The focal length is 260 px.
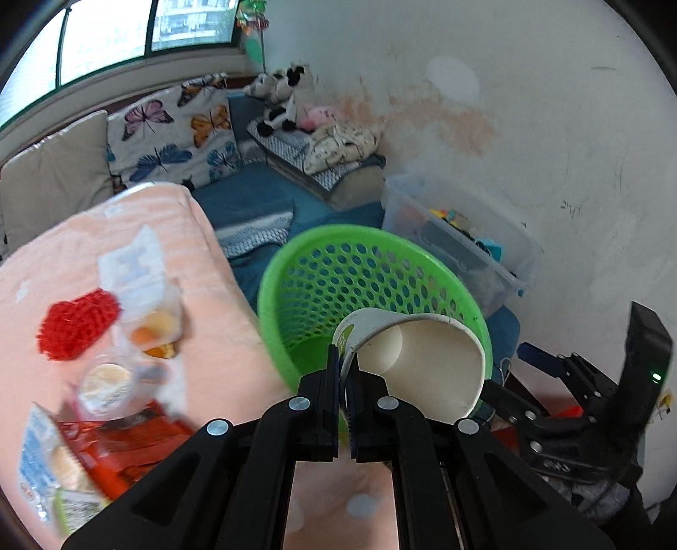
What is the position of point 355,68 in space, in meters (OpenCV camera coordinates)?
(0.074, -0.899, 0.784)

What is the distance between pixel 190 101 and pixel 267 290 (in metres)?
1.03

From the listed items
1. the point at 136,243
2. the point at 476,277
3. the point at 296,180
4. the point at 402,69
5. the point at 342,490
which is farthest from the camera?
the point at 296,180

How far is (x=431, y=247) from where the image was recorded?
0.60 metres

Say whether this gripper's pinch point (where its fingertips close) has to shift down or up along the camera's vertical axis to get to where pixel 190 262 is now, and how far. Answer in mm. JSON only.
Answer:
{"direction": "up", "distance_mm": 65}

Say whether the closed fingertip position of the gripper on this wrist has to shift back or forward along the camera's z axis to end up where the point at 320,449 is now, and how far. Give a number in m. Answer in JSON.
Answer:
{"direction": "back", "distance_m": 0.063}

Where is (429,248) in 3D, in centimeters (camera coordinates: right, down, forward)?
(22.7, -9.8, 61.1)

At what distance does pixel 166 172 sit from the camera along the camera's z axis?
0.78 meters

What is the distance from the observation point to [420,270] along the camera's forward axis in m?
0.36

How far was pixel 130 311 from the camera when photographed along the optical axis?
210 millimetres

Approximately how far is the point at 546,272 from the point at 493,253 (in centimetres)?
20.9

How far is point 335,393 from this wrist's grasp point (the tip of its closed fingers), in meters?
0.04

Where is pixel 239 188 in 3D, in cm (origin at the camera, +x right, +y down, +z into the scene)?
(-40.0, -40.8, 95.9)

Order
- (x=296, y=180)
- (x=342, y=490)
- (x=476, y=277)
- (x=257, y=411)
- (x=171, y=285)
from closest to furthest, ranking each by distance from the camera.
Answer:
1. (x=342, y=490)
2. (x=257, y=411)
3. (x=171, y=285)
4. (x=476, y=277)
5. (x=296, y=180)

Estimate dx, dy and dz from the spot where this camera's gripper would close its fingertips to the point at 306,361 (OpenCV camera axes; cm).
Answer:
(-5.5, 9.6, 31.9)

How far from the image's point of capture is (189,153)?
0.81m

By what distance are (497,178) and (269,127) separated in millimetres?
958

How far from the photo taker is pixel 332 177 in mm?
844

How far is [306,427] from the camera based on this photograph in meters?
0.07

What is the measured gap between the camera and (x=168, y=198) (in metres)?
0.34

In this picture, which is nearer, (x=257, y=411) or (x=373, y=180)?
(x=257, y=411)

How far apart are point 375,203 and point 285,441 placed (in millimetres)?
1025

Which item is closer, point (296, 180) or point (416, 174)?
point (416, 174)

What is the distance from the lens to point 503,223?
68.2 centimetres

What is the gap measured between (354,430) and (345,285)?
0.33 m

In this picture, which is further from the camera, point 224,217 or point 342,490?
point 224,217

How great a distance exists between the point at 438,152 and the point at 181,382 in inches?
36.14
